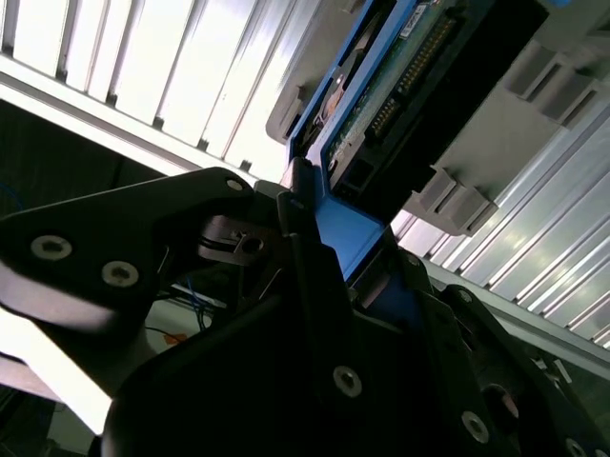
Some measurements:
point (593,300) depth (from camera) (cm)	40.0
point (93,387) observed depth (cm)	6.1
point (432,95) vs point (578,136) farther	point (578,136)
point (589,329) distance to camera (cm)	42.2
